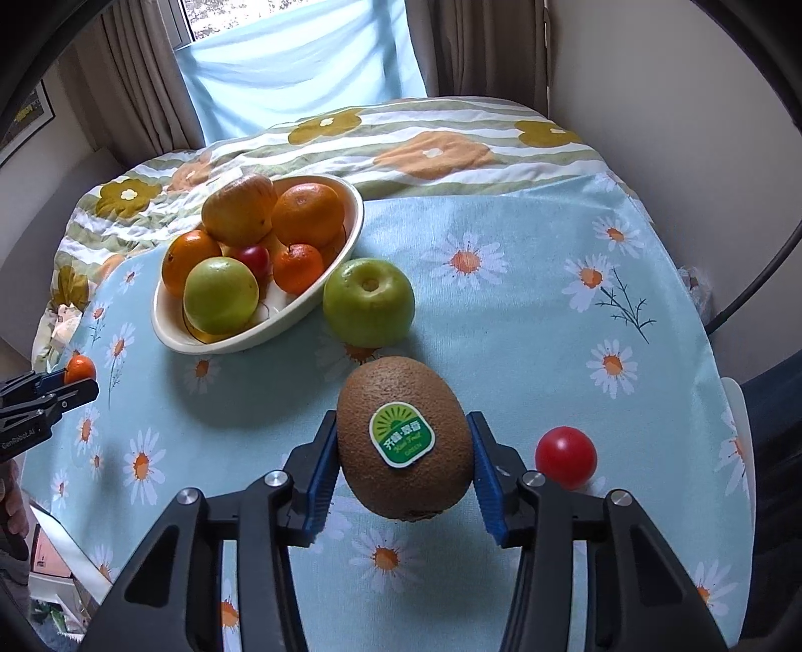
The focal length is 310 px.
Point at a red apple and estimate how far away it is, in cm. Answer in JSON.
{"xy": [254, 257], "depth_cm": 21.1}
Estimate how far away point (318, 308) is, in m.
0.211
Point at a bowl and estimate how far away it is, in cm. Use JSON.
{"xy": [171, 333], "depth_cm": 18.4}
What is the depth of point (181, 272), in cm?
19.3
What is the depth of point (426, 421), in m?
0.096
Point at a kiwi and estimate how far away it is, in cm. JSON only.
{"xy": [421, 490], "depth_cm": 8.9}
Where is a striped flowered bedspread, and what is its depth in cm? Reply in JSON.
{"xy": [438, 146], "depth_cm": 65.0}
